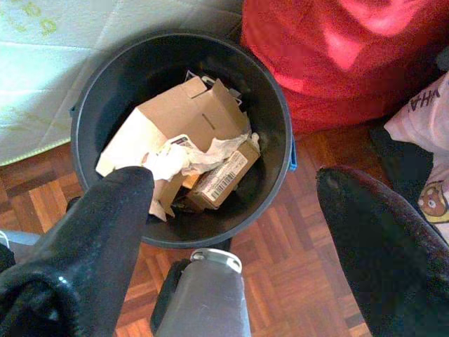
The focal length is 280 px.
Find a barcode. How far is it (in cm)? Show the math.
Location: (223, 187)
Edge pixels: (212, 197), (233, 173)
Size in the image = √((233 − 212)² + (197 − 173)²) = 32 px
Actual size ≈ 5.5 cm
Depth = focal length × actual size / size in the image = 280 × 5.5 / 32 = 48.1 cm
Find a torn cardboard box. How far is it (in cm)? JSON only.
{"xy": [179, 119], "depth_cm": 47.2}
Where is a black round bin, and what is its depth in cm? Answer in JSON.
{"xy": [182, 134], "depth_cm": 48.8}
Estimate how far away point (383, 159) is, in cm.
62.2
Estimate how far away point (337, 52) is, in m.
0.315
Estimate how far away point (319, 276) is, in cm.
65.2
